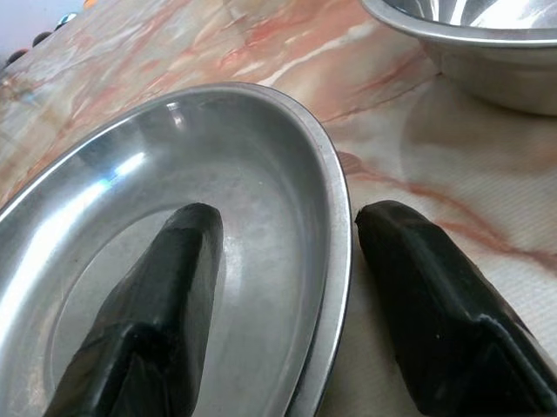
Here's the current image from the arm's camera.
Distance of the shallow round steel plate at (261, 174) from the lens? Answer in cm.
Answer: 14.8 centimeters, roughly.
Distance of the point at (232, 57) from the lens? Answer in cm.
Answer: 24.3 centimeters, roughly.
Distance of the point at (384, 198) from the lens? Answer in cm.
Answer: 11.6 centimeters, roughly.
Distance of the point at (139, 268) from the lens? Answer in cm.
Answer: 6.8 centimeters, roughly.
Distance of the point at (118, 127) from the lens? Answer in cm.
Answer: 18.0 centimeters, roughly.
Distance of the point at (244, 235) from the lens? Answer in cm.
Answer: 13.7 centimeters, roughly.
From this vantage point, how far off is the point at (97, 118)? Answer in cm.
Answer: Depth: 30.6 centimeters.
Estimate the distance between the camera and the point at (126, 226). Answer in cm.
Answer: It's roughly 17.7 centimeters from the lens.
